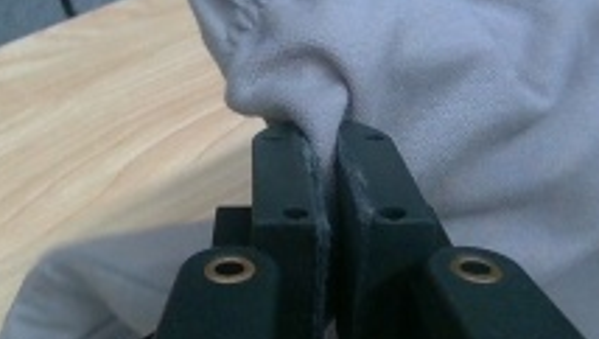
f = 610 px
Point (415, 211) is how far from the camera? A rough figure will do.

79 millimetres

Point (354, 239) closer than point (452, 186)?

yes

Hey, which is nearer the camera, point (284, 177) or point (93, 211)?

point (284, 177)

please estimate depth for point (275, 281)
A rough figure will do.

69 millimetres

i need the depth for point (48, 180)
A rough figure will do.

293 millimetres

